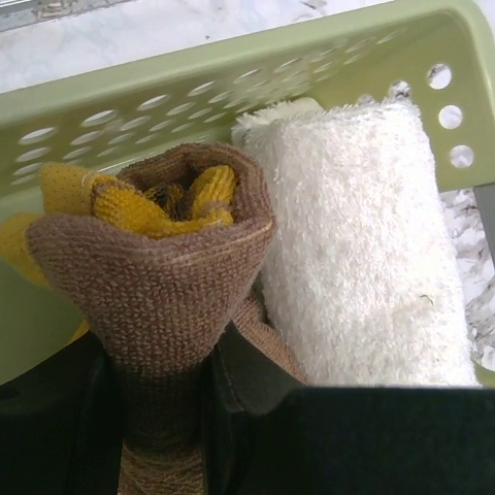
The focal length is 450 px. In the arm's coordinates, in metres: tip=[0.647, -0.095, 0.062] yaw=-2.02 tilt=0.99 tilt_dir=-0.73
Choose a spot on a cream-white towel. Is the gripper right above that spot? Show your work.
Cream-white towel: pixel (361, 275)
Spot straight below the gripper: (134, 303)
Error right in the picture ≈ 0.053 m
Error up in the picture ≈ 0.011 m
Picture right, in the arm's axes = (cos(yaw), sin(yaw)) = (cos(-2.02), sin(-2.02)) = (-0.434, -0.901)
Picture up, in the arm's axes = (-sin(yaw), cos(yaw)) = (0.901, -0.434)
Move = error right × picture right + error up × picture up = 0.053 × (-0.434, -0.901) + 0.011 × (0.901, -0.434) = (-0.013, -0.053) m
New position = tip + move = (0.647, -0.095) + (-0.013, -0.053) = (0.634, -0.148) m
Distance to move = √((-0.013)² + (-0.053)²) = 0.055 m
Lined up (within 0.02 m)? 0.055 ≥ 0.02, so no
